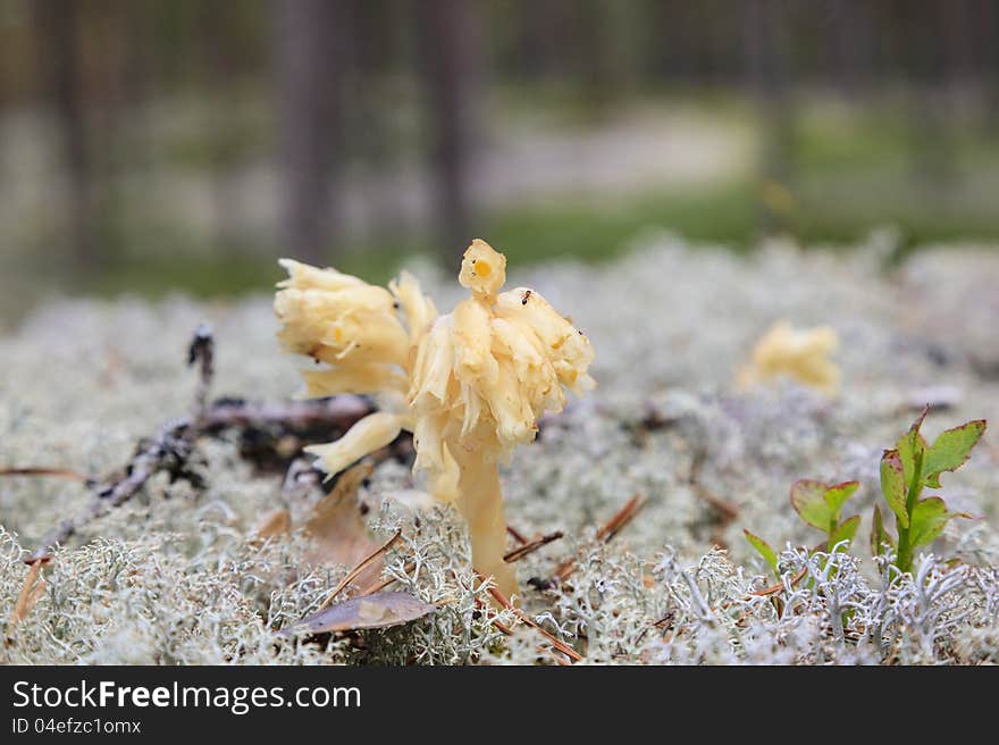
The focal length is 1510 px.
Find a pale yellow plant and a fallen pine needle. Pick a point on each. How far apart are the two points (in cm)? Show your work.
Pale yellow plant: pixel (438, 376), depth: about 29.2 cm
Fallen pine needle: pixel (535, 626), depth: about 29.5 cm
Offset in the image plane: about 5.2 cm
Depth offset = 29.5 - 29.2 = 0.3 cm
Distance = sqrt(offset in the image plane^2 + depth offset^2) = sqrt(5.2^2 + 0.3^2) = 5.2 cm
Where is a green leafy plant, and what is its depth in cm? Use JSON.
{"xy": [914, 480], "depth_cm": 29.8}
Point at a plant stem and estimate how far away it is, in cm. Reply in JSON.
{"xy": [485, 518], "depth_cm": 31.4}
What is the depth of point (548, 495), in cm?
39.4
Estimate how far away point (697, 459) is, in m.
0.418
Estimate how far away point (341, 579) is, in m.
0.304
